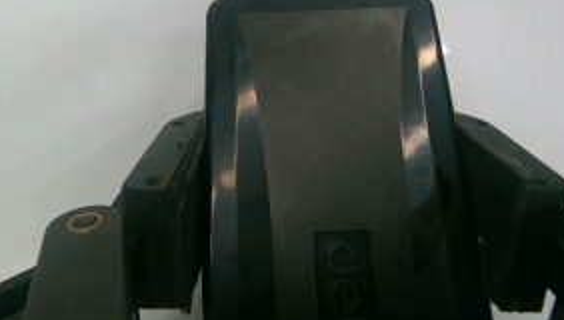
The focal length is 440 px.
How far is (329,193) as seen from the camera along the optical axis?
8.1 centimetres

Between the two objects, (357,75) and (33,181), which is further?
(33,181)

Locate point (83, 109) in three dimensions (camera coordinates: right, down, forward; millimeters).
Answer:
(-58, -15, 126)

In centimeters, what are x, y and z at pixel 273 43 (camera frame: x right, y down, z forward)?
(-0.2, -2.5, 9.1)

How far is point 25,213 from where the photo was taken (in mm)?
118

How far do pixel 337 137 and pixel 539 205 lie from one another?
1.40 inches

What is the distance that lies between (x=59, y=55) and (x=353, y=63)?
0.093m

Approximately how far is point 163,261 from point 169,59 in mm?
79

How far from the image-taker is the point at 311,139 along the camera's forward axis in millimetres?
84

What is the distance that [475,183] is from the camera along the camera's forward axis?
0.276ft

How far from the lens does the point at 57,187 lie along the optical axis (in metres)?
0.120

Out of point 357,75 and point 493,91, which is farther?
point 493,91

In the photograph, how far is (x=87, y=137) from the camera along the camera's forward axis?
124 millimetres

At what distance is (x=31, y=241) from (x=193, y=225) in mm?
63

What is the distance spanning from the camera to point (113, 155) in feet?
0.406

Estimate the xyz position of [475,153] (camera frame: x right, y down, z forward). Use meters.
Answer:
(0.037, -0.001, 0.084)

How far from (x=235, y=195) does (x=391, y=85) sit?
0.039 metres

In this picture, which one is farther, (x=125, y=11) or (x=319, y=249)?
(x=125, y=11)

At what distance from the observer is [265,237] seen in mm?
79

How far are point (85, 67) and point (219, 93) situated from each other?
65mm

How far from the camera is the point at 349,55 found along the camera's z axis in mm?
90
